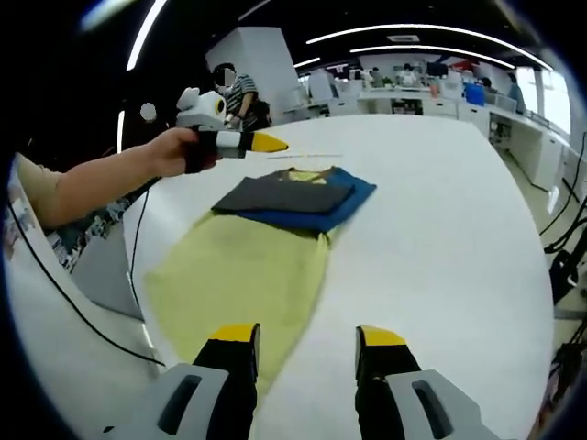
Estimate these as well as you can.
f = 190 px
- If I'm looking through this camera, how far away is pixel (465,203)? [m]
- Pixel (465,203) sits 0.210 metres from the camera.
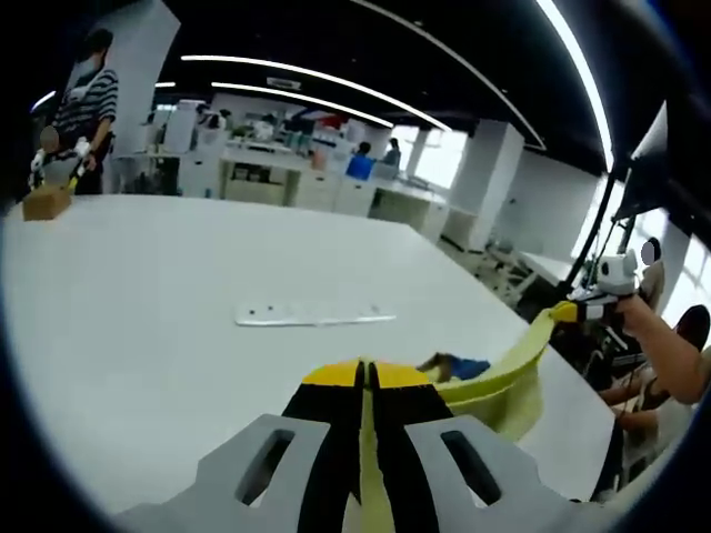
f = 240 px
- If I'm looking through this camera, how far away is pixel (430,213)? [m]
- Pixel (430,213) sits 2.791 metres from the camera.
